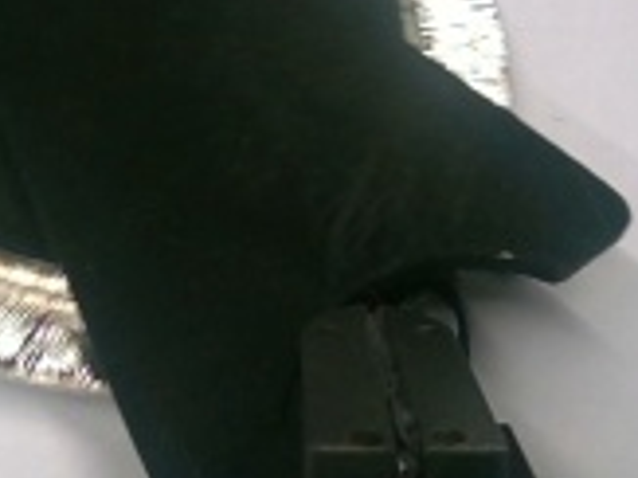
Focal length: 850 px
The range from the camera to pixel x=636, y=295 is 12 cm.
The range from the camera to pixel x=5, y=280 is 10 cm.
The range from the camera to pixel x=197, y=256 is 10 cm.
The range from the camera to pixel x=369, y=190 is 11 cm.
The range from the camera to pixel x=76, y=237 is 10 cm.
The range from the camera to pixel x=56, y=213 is 11 cm.
